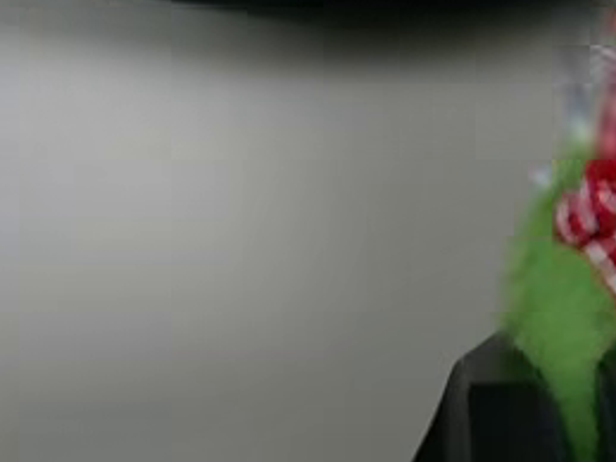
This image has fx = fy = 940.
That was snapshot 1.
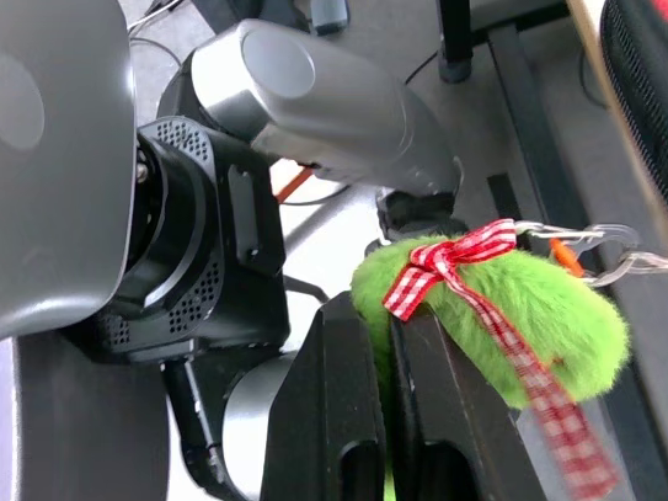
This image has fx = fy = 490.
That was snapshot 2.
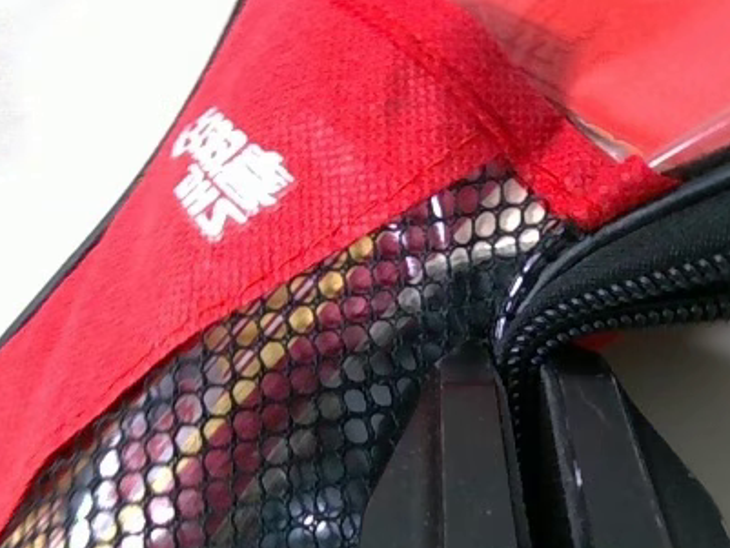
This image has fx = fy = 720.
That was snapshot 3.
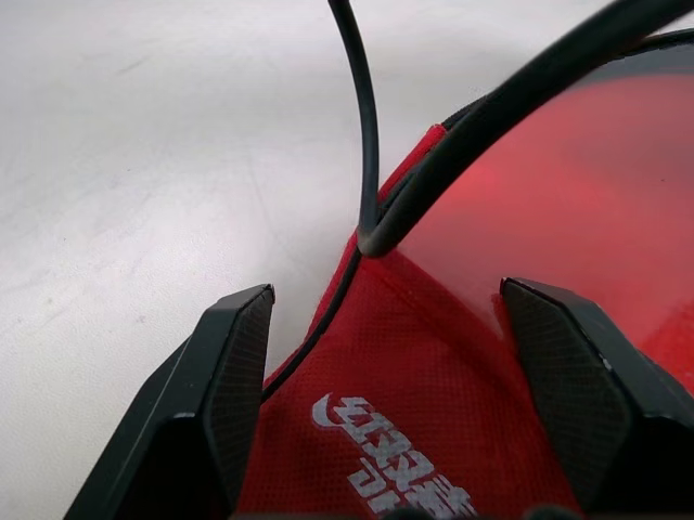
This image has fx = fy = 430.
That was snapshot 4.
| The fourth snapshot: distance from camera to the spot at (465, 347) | 4 in. |
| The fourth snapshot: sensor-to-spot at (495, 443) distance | 3 in. |
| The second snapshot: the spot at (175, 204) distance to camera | 8 in. |
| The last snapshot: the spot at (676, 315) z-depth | 4 in. |
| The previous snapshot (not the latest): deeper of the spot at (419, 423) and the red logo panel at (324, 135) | The red logo panel at (324, 135). |
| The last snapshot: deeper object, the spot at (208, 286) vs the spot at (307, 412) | The spot at (208, 286). |
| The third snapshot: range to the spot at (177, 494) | 4 in. |
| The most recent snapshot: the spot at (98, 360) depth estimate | 5 in. |
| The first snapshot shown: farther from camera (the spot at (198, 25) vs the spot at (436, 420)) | The spot at (198, 25). |
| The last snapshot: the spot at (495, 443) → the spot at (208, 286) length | 3 in. |
